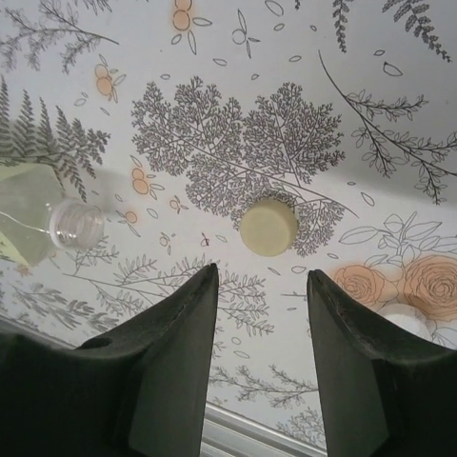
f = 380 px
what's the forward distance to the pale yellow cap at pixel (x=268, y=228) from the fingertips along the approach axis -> Roughly 4.6cm ahead of the tips.
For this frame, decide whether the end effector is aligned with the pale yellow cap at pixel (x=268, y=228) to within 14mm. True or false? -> false
